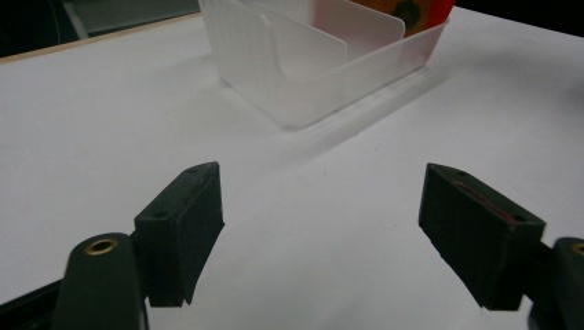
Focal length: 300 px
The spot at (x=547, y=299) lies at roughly 6.2 cm from the camera.
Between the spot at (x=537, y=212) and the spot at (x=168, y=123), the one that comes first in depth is the spot at (x=537, y=212).
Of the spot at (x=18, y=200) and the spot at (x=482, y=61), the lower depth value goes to the spot at (x=18, y=200).
